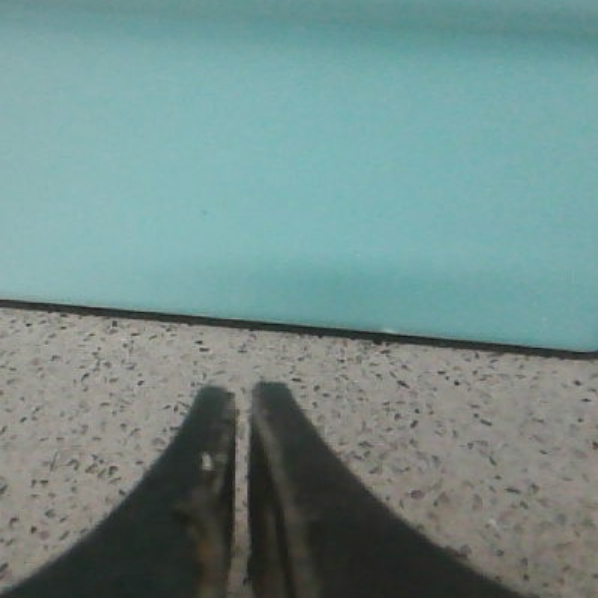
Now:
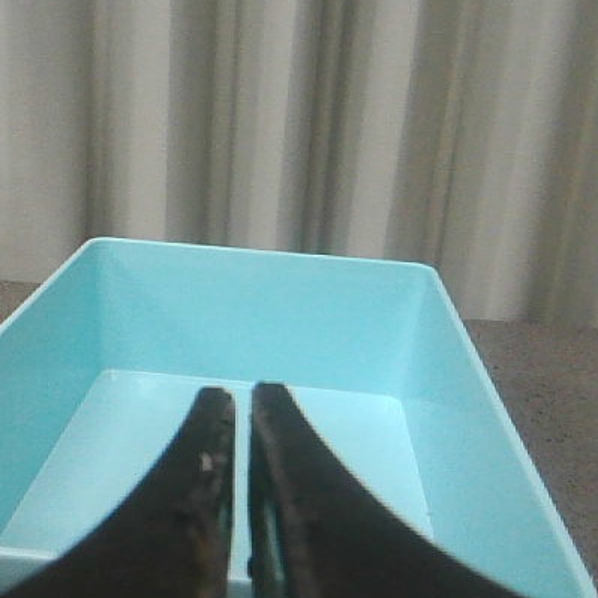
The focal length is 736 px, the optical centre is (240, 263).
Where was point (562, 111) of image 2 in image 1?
out of view
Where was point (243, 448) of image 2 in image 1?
moved
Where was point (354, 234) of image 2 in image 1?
out of view
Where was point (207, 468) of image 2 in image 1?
on the gripper
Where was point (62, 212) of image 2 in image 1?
out of view
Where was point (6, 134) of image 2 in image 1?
out of view
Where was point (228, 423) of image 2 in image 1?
on the gripper
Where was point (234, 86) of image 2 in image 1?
out of view
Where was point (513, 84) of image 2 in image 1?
out of view
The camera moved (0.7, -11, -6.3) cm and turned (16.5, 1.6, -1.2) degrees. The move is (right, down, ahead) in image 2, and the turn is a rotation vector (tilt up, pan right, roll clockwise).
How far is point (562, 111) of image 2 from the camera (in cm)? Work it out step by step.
In image 1: out of view, so can't triangulate
Depth ≈ 64.1 cm
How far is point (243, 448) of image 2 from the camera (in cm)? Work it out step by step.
In image 1: it moved, so can't triangulate
Depth ≈ 10.3 cm
